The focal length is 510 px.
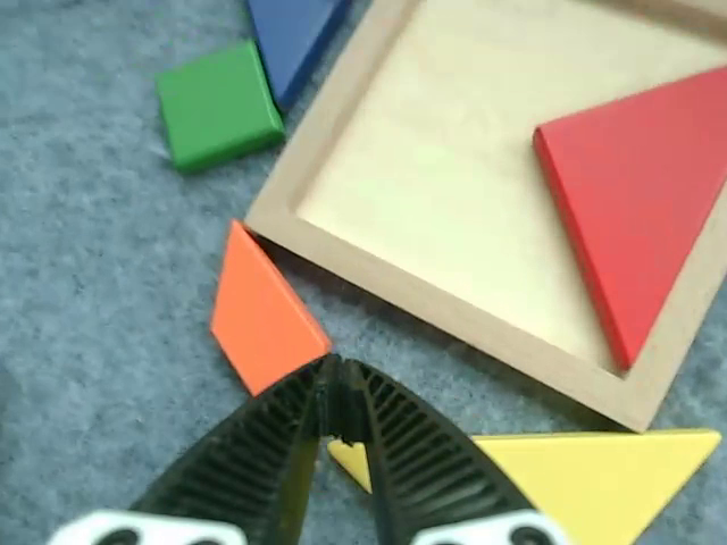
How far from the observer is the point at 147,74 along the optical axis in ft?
0.574

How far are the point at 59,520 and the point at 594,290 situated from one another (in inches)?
6.56

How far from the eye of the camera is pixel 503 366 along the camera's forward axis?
0.138 metres

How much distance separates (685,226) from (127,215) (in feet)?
0.535

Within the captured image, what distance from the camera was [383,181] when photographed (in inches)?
5.95

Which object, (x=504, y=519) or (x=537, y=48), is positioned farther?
(x=537, y=48)

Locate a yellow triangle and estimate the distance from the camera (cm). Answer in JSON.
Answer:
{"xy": [590, 477], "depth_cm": 12.2}

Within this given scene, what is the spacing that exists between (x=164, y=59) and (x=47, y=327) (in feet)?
0.315

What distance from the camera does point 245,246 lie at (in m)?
0.150

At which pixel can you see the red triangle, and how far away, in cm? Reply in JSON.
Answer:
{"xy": [636, 193], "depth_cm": 13.1}

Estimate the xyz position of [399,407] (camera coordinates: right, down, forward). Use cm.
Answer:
(0.5, 2.7, 10.3)

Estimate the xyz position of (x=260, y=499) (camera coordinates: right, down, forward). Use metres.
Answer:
(-0.018, 0.036, 0.082)

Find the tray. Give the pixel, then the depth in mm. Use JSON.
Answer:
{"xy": [454, 308], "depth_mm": 135}

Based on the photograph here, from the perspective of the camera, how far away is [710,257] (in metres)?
0.126

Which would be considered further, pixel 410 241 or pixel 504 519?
pixel 410 241

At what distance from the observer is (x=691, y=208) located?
0.422 feet

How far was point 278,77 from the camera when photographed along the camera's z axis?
0.516 ft

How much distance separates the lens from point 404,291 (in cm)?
13.8

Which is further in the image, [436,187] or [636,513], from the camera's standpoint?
[436,187]

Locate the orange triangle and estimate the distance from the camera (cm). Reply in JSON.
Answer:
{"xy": [265, 312], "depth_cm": 14.4}

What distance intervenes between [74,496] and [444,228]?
135 millimetres
